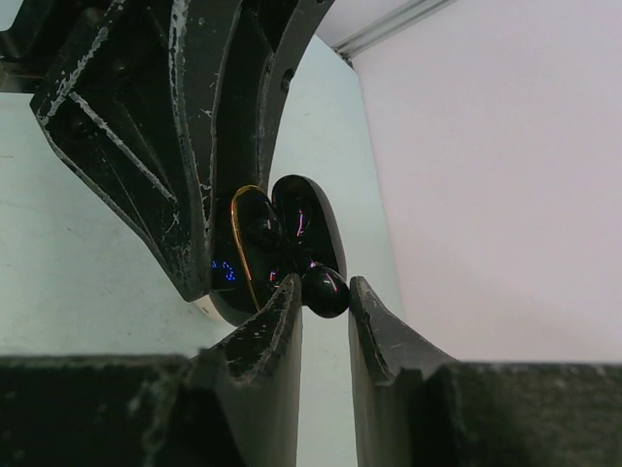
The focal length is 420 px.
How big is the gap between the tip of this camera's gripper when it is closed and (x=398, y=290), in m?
0.652

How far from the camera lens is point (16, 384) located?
0.035m

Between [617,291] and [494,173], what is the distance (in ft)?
0.858

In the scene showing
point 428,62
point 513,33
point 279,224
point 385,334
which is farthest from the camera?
point 428,62

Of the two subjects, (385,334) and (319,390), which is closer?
(385,334)

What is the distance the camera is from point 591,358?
1.941ft

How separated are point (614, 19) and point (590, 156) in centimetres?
22.3

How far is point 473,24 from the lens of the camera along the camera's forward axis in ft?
2.556

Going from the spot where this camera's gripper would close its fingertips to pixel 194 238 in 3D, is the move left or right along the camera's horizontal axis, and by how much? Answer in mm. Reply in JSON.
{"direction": "left", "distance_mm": 45}

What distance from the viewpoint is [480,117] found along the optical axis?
74.5cm

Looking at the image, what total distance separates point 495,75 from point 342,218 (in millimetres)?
390

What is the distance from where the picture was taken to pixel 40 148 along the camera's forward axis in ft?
1.029

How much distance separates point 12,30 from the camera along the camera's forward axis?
13.5 centimetres

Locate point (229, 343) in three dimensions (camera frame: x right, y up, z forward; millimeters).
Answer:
(-17, -23, 88)

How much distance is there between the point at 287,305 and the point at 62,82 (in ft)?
0.327

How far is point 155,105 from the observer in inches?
5.40

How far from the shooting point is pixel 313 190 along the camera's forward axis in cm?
15.7

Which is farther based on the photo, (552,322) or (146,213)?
(552,322)

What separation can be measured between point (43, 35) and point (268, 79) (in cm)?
7.1

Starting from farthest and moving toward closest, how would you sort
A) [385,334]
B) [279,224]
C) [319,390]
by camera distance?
[319,390] → [279,224] → [385,334]

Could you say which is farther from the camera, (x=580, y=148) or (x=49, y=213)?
(x=580, y=148)

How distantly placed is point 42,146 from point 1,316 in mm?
126

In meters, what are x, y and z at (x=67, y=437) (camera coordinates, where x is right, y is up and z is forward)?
(-0.018, -0.015, 0.032)

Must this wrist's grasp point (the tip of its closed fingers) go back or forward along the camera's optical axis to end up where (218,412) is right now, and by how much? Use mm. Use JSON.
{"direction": "back", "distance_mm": 107}

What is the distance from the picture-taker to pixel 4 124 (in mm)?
298

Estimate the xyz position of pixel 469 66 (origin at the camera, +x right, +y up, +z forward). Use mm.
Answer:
(299, 313, 772)

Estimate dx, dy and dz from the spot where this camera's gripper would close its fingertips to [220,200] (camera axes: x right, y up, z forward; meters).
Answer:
(-0.038, 0.030, 0.003)
